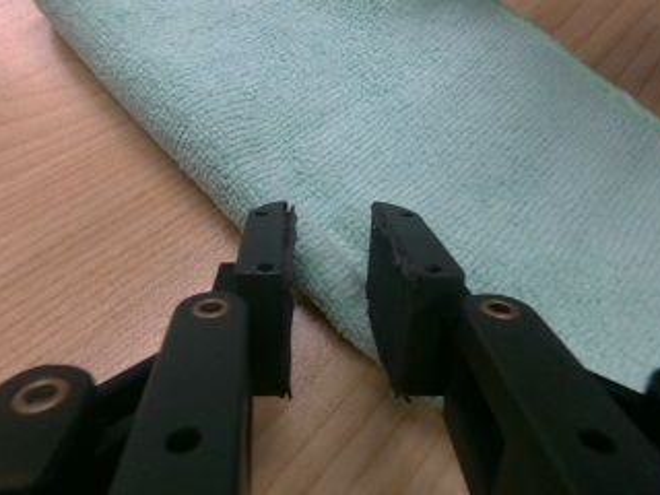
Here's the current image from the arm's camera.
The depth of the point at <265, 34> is 15.0 centimetres.
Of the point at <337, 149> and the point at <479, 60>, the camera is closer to the point at <337, 149>.
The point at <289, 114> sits 13.0 centimetres from the camera.
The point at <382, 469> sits 9.9 centimetres from the camera.
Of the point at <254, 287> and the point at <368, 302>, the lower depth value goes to the point at <254, 287>.
